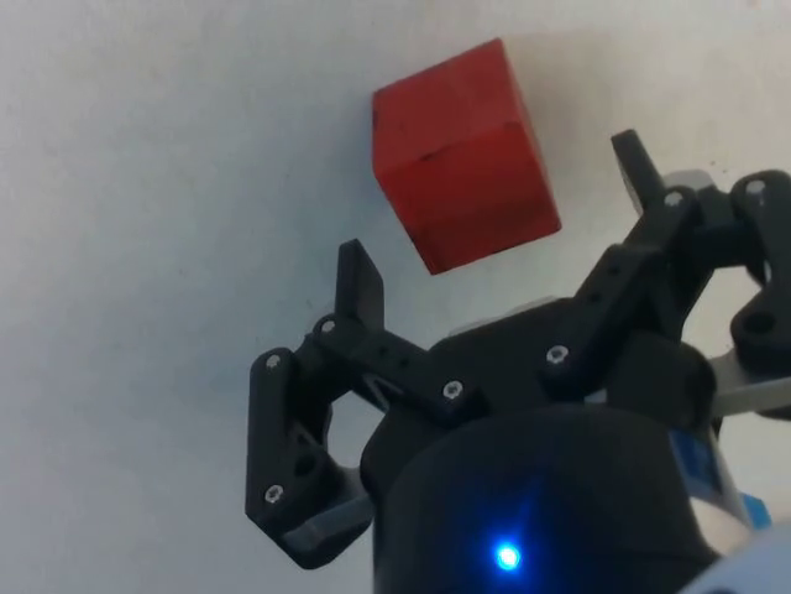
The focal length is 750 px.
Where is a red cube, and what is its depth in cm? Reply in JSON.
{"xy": [464, 156], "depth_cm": 22.2}
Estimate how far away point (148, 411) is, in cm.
39.7
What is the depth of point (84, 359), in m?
0.367
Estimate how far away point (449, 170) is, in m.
0.226
